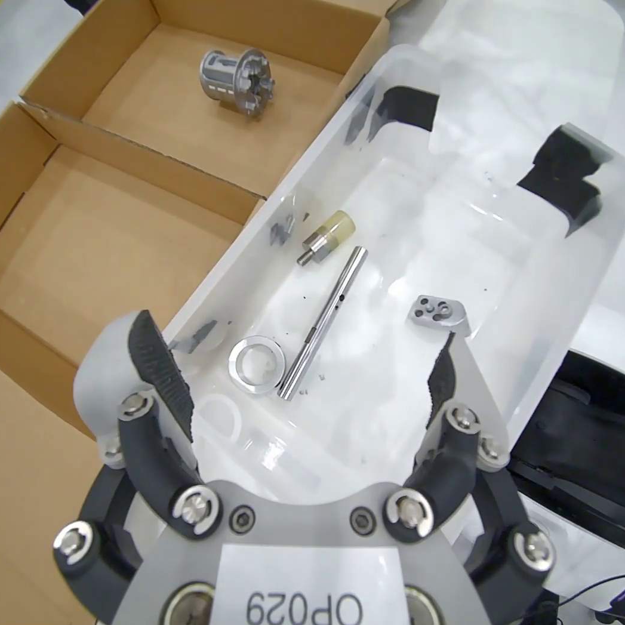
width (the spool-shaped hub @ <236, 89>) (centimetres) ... 5.2
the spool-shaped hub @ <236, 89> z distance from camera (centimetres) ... 26.5
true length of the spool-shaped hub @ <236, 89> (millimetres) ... 77
